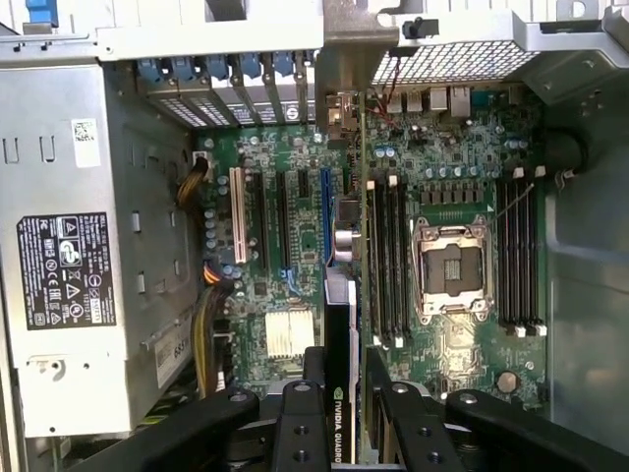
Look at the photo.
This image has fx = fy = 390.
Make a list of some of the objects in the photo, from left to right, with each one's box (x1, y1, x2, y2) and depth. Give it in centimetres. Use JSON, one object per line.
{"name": "metal computer case", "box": [0, 0, 629, 451], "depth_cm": 24.4}
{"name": "green motherboard", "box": [197, 91, 545, 407], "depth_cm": 35.9}
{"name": "black RAM slot", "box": [253, 173, 269, 271], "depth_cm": 35.7}
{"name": "black RAM slot", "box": [276, 172, 291, 269], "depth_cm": 35.4}
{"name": "black RAM slot", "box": [297, 169, 310, 198], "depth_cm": 35.2}
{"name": "black RAM slot", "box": [368, 190, 383, 336], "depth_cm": 35.6}
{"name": "black RAM slot", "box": [374, 181, 393, 341], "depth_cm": 35.5}
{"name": "black RAM slot", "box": [386, 186, 402, 337], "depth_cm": 36.1}
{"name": "black RAM slot", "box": [397, 184, 410, 338], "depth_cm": 35.5}
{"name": "silver CPU socket", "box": [413, 215, 493, 324], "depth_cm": 36.5}
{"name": "black RAM slot", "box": [496, 182, 513, 324], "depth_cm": 36.0}
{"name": "black RAM slot", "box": [503, 184, 518, 324], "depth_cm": 36.5}
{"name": "black RAM slot", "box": [510, 181, 524, 324], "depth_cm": 36.3}
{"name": "black RAM slot", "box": [520, 185, 535, 323], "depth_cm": 36.7}
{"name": "black RAM slot", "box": [528, 188, 542, 322], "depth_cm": 36.5}

